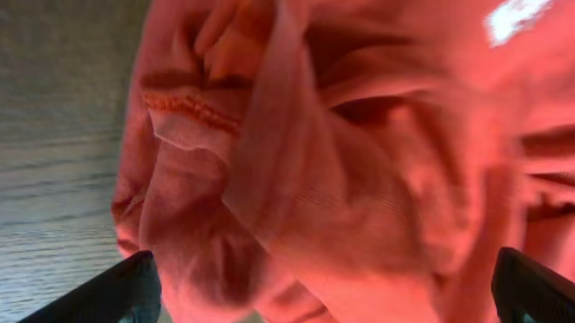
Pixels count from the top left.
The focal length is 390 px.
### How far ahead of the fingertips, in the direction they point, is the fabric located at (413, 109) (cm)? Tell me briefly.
4.4 cm in the pointing direction.

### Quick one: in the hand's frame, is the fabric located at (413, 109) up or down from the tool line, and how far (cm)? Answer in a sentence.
Go 2.5 cm up.

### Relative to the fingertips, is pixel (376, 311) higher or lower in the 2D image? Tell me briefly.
Pixel (376, 311) is lower in the 2D image.

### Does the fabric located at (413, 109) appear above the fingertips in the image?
Yes.

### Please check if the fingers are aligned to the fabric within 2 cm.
no

